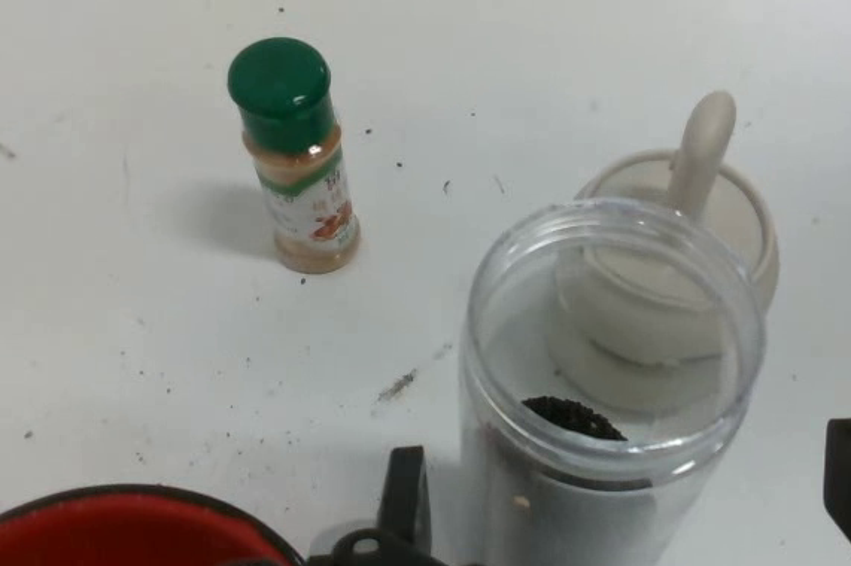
| width across the spice bottle near (279,78) | 3.3 cm |
